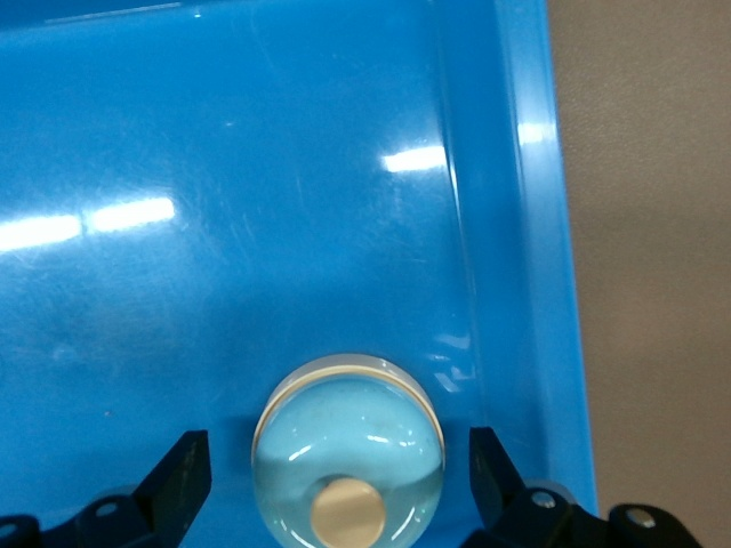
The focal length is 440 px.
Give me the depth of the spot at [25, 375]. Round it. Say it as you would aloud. fifteen centimetres
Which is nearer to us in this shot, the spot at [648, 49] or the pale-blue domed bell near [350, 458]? the pale-blue domed bell near [350, 458]
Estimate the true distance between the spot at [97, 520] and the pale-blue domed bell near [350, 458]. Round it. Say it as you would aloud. six centimetres
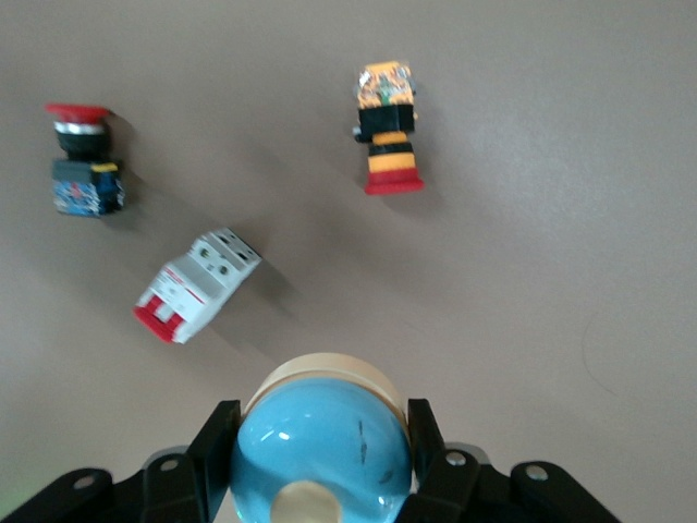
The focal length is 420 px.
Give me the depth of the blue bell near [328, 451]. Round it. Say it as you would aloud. twelve centimetres
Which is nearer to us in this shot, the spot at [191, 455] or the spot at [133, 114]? the spot at [191, 455]
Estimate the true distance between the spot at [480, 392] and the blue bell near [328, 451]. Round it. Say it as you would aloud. twenty-three centimetres
